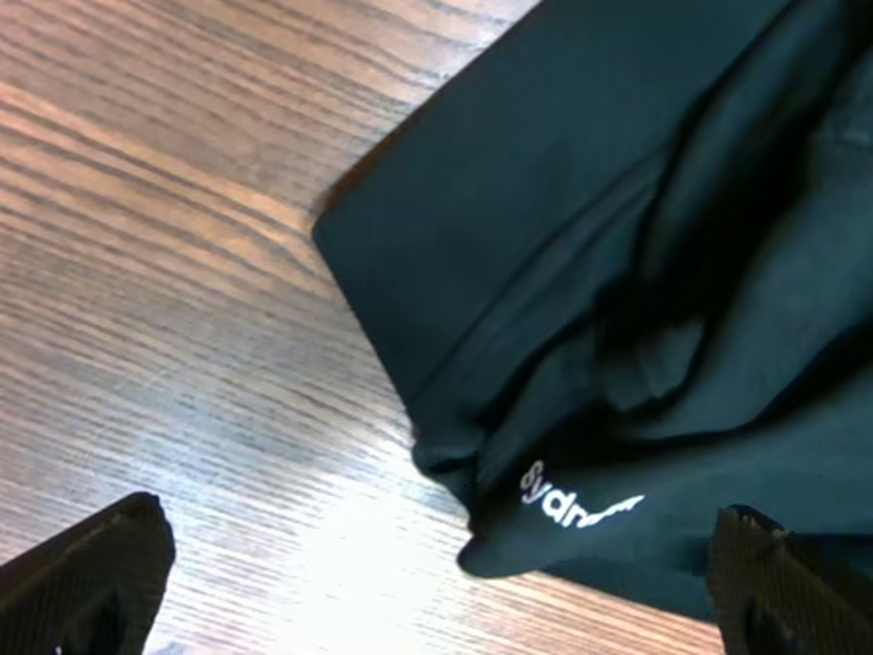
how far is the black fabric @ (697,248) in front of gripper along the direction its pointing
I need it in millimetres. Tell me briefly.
About 116 mm.
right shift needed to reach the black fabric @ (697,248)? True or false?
True.
